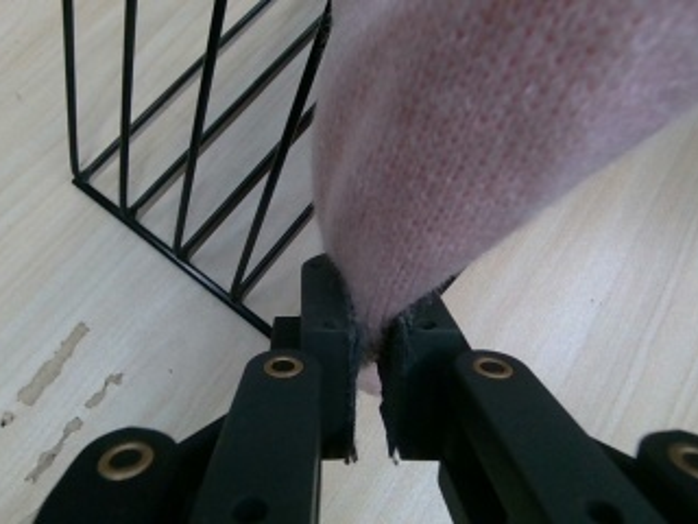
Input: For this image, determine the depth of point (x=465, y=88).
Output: roughly 6.6 centimeters
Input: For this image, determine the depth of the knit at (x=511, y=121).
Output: roughly 6.6 centimeters
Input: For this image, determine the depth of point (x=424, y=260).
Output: roughly 8.2 centimeters
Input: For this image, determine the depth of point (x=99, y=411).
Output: roughly 18.8 centimeters
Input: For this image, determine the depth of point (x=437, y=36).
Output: roughly 6.5 centimeters
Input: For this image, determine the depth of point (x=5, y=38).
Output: roughly 23.9 centimeters
